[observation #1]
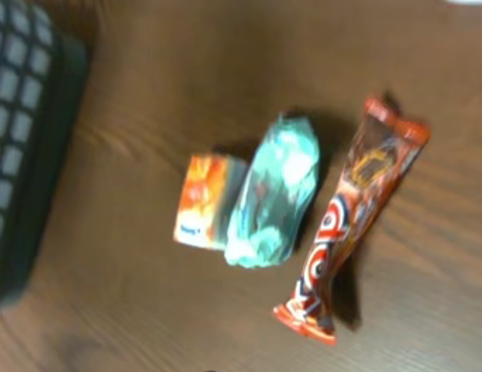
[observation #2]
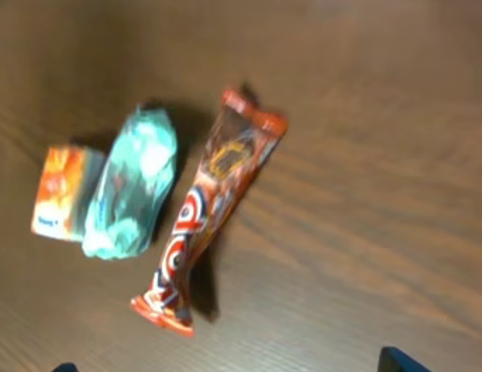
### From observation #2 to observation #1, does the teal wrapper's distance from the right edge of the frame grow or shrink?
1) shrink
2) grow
1)

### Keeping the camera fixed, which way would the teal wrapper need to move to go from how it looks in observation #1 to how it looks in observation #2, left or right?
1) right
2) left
2)

